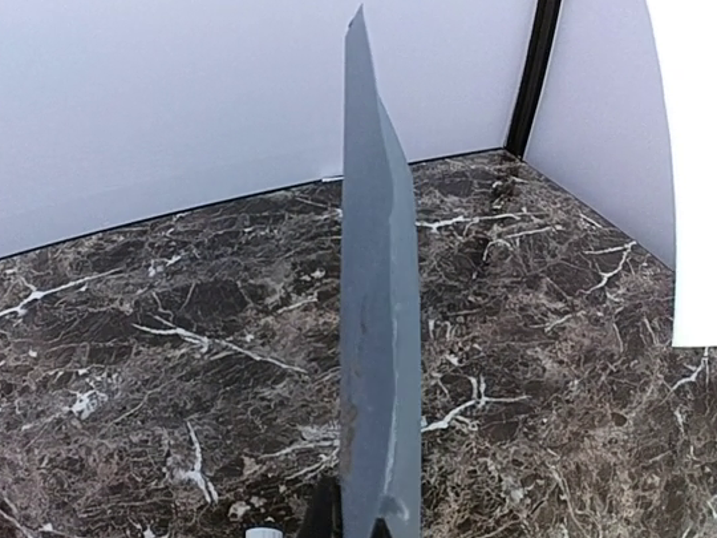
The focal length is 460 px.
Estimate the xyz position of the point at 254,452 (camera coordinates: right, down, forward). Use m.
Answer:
(-0.076, 0.137, 0.314)

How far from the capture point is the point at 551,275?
0.51 meters

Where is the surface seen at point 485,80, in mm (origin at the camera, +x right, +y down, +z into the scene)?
(215, -312, 699)

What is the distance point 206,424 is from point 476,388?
0.23 metres

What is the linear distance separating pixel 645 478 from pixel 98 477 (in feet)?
1.43

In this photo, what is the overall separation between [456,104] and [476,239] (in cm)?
27.6

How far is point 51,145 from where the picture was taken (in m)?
0.42

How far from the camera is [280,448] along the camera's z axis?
32.0 cm

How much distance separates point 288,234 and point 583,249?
0.38 meters

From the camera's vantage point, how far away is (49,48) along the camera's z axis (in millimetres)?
361

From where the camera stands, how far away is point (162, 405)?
0.33 m

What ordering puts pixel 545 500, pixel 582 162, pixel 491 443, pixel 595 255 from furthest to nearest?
pixel 582 162
pixel 595 255
pixel 491 443
pixel 545 500

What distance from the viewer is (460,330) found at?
0.43 m

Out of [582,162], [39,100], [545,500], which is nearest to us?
[545,500]

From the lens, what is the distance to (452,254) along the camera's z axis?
52.1 cm

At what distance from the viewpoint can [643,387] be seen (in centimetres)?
38.6

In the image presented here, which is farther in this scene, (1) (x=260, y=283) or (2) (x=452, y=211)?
(2) (x=452, y=211)

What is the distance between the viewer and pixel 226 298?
433 millimetres

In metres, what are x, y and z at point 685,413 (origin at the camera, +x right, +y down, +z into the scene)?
(0.328, 0.146, 0.361)

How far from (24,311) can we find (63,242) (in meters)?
0.13

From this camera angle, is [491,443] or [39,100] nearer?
[491,443]

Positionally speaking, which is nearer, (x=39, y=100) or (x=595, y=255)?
(x=39, y=100)

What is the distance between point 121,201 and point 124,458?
34.0cm
